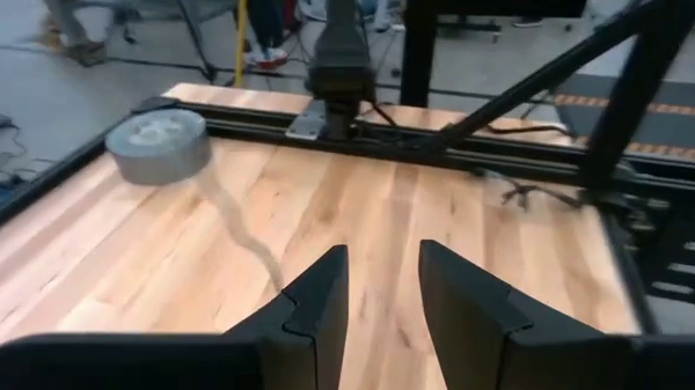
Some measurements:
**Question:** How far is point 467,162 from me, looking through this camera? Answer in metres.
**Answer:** 0.539 metres

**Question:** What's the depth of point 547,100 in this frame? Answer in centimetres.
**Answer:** 235.7 centimetres

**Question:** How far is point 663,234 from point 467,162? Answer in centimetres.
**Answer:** 28.7 centimetres

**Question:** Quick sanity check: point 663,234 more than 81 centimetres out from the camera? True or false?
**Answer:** False

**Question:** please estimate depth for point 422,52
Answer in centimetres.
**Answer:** 88.3 centimetres

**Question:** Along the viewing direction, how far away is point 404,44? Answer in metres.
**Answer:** 0.882 metres

